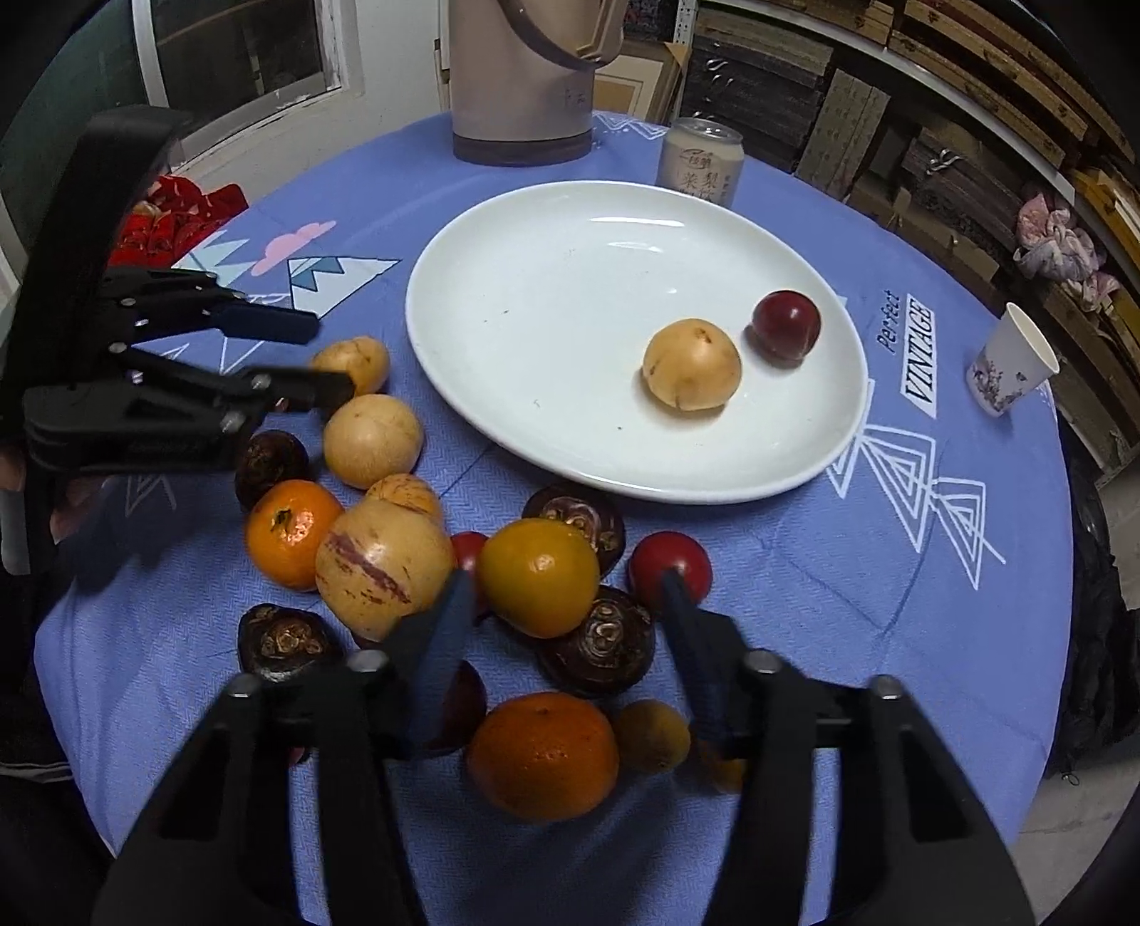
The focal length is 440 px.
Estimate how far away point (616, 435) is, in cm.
19.5
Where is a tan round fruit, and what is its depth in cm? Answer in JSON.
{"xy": [692, 365], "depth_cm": 17.9}
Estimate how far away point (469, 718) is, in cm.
12.2
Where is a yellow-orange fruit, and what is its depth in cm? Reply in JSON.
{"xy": [539, 575], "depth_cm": 12.3}
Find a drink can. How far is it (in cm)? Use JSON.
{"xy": [701, 167], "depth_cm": 25.2}
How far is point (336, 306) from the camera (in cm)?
24.9
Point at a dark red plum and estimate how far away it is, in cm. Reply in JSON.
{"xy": [786, 326], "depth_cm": 20.0}
